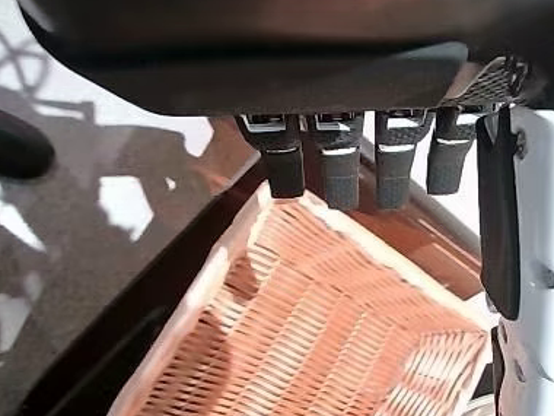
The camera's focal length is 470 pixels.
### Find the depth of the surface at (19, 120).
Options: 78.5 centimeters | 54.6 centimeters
54.6 centimeters

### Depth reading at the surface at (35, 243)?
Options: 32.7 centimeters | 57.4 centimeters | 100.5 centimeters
57.4 centimeters

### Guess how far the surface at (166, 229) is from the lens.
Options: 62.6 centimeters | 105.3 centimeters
62.6 centimeters

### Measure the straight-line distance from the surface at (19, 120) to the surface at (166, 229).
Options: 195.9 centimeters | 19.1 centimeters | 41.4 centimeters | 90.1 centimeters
19.1 centimeters

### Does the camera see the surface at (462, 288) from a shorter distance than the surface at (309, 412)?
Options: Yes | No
No

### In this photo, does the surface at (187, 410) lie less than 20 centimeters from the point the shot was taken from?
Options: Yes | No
No

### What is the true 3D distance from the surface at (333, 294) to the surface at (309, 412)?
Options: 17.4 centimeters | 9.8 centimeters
9.8 centimeters

